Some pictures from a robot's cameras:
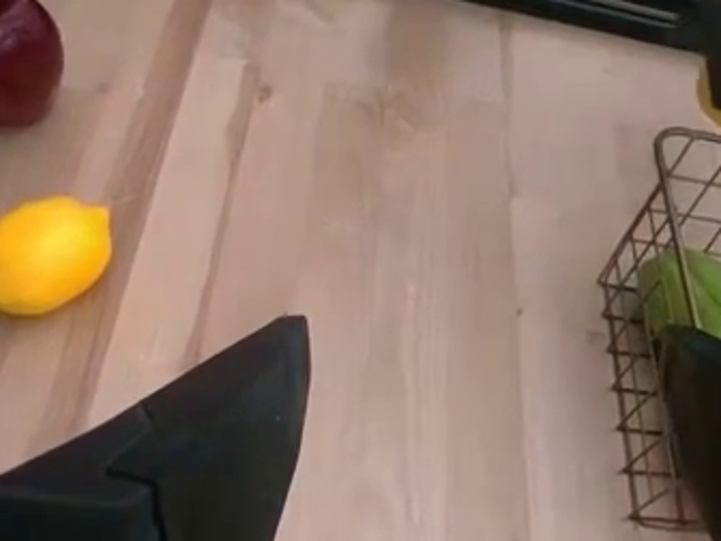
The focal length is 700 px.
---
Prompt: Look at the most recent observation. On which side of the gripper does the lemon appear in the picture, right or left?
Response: left

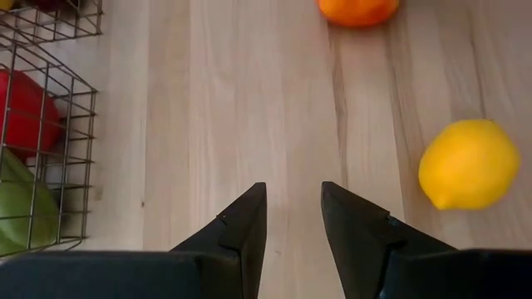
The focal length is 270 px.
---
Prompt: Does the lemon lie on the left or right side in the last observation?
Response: right

